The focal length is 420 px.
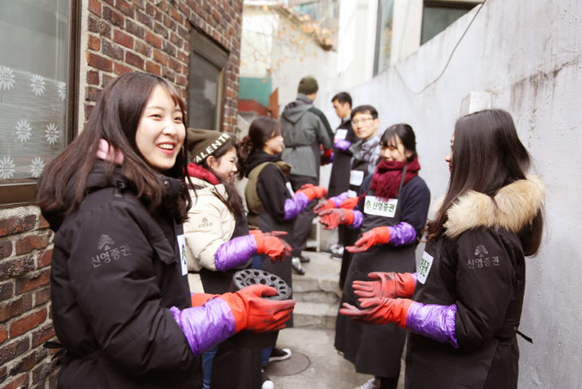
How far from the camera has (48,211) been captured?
1.19 metres

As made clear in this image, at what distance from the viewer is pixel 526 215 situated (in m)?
1.56

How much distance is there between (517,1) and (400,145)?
1.13 m

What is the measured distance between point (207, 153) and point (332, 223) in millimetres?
1171

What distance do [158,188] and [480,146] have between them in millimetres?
1235

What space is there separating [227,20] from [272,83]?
6473 millimetres

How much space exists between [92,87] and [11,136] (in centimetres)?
58

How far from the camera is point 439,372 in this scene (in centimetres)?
171

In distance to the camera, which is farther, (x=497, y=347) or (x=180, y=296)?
(x=497, y=347)

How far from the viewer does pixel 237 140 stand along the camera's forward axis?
539 centimetres

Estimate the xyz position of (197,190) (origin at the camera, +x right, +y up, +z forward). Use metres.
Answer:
(-0.52, 0.02, 2.36)

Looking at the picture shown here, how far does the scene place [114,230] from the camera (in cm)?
112

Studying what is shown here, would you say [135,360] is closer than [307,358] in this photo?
Yes

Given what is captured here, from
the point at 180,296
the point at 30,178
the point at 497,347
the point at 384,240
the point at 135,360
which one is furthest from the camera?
the point at 384,240

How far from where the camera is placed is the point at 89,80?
242 cm

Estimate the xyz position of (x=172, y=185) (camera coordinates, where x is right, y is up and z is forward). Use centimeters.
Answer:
(-37, 3, 131)

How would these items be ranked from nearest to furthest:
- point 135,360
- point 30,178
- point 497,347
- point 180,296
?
1. point 135,360
2. point 180,296
3. point 497,347
4. point 30,178

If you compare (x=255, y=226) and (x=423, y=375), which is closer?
(x=423, y=375)

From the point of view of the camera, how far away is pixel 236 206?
96.7 inches

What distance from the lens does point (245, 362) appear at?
243 cm

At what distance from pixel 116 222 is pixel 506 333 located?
4.84 feet

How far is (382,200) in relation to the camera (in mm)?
3061

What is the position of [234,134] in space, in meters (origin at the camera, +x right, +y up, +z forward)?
(-0.68, 0.72, 5.11)
